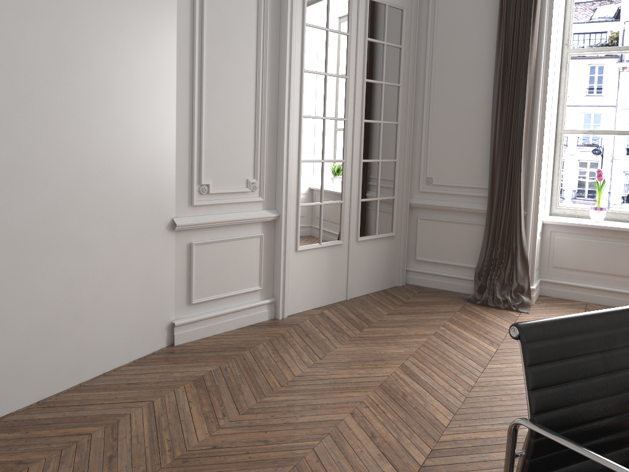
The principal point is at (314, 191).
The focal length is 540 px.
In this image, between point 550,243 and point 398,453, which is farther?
point 550,243

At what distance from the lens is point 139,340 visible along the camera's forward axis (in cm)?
324

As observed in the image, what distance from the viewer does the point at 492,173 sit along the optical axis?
462 centimetres

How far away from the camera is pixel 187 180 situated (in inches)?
136

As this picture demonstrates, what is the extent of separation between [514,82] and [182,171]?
2.85 m

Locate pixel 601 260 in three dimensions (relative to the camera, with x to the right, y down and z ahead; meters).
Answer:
(2.47, 0.59, 4.67)

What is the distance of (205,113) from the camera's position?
3.51m

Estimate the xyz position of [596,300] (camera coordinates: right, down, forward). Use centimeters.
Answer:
(244, 94, 470)

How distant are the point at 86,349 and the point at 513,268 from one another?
3.36 meters

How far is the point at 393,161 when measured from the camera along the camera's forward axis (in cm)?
484

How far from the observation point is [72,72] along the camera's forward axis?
271cm

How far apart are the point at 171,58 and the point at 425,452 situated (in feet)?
8.33

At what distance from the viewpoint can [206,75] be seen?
3485 millimetres

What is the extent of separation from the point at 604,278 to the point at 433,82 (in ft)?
7.42

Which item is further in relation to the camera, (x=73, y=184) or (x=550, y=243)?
(x=550, y=243)

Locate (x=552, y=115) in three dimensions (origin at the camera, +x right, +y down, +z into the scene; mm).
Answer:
(2101, -676, 4793)

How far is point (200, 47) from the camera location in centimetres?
344

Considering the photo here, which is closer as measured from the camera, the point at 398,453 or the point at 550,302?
the point at 398,453

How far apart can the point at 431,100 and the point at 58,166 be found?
3.34 m

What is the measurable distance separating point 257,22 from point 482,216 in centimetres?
257

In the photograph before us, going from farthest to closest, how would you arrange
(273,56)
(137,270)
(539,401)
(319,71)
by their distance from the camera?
(319,71), (273,56), (137,270), (539,401)

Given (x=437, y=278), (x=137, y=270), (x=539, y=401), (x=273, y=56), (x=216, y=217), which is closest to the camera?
(x=539, y=401)

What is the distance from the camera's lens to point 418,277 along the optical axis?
5.11m
